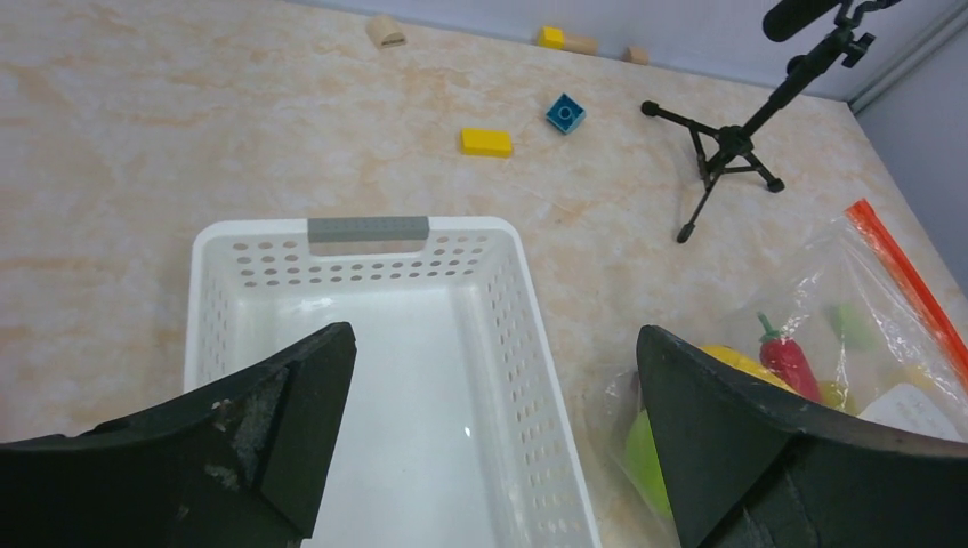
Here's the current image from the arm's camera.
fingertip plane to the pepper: 0.093 m
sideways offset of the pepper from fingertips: right 0.197 m
